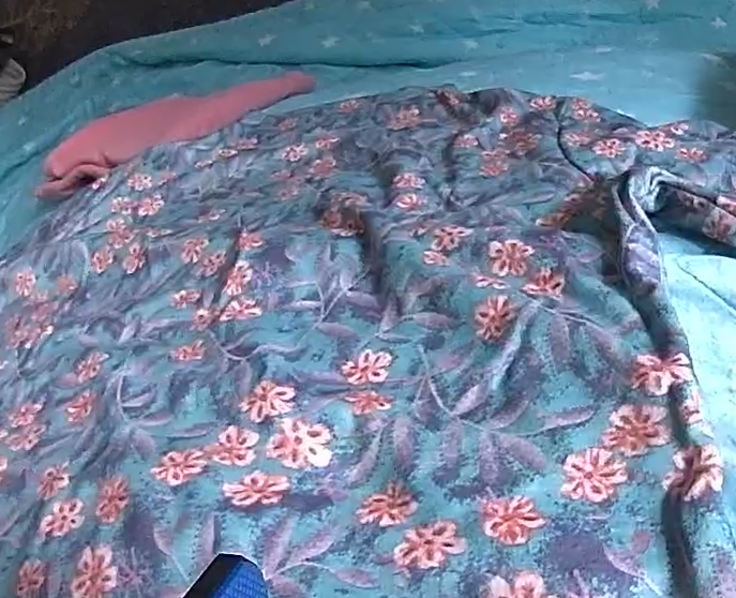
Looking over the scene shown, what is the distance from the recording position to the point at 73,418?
10.25 inches

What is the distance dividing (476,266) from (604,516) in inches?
5.14

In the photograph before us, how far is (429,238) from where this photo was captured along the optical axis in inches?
11.59

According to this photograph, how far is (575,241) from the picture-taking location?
0.264m

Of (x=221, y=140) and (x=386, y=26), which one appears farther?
(x=386, y=26)

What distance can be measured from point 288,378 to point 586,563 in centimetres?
13.0

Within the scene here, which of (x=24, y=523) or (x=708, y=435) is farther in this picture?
(x=24, y=523)

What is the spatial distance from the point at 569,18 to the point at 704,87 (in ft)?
1.402

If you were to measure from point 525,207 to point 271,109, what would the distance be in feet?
1.316

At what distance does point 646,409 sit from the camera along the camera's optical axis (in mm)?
183

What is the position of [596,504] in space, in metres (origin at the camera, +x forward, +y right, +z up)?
(0.167, 0.061, -0.056)

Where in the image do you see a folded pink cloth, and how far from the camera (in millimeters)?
(162,132), 556 millimeters

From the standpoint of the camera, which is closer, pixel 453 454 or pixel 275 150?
pixel 453 454

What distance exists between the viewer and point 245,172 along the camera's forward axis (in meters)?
0.463

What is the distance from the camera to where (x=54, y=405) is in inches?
10.84

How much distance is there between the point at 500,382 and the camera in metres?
0.216

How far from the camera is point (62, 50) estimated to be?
128.8 cm

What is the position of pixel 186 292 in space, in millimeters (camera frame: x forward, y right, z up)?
(322, -91, 5)
